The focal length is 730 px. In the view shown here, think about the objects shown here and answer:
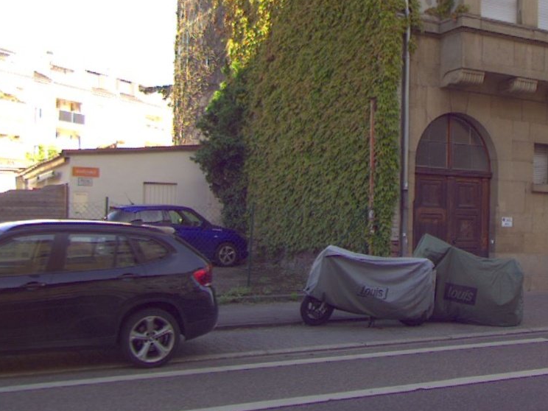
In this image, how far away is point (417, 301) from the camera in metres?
10.8

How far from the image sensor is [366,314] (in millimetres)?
11126

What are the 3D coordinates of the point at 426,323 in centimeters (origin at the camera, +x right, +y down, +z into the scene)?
(230, 172, 1074)

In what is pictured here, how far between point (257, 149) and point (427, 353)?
467 inches

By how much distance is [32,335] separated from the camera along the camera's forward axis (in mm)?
7748

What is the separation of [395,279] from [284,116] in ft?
26.6

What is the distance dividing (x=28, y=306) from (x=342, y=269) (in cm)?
454

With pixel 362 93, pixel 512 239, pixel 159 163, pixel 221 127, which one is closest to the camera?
pixel 362 93

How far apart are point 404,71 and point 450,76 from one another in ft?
3.09

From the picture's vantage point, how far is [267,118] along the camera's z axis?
745 inches

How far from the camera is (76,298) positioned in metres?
7.80

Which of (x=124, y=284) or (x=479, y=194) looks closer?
(x=124, y=284)

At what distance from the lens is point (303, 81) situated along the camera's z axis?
1689 cm

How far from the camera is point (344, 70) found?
15.4 metres

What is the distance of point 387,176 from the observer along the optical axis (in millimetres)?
14006

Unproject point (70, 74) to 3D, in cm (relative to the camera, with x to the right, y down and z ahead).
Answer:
(-1944, -1211, 7303)

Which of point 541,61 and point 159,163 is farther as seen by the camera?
point 159,163

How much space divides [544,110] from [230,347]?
1048 centimetres

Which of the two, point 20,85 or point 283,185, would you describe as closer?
point 283,185

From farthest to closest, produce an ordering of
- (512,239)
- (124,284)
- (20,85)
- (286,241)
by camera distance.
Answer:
(20,85), (286,241), (512,239), (124,284)

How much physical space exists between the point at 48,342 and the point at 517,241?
11.0 meters

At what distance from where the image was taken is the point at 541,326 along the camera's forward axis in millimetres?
10727

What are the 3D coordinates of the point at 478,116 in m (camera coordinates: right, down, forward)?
(4.38, -1.84, 15.18)
